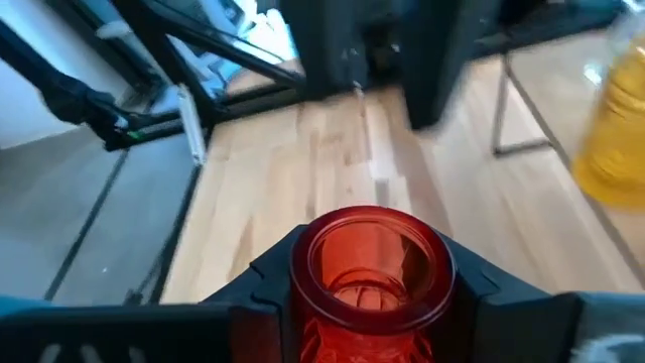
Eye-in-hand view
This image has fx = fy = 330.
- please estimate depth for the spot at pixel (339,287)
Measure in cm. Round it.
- 9 cm
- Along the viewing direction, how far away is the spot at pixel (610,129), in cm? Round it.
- 19 cm
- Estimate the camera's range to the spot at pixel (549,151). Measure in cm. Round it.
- 42 cm
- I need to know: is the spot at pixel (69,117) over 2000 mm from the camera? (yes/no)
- no
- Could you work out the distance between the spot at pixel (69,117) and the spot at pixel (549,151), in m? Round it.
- 0.84 m
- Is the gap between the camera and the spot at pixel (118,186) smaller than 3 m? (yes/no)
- yes
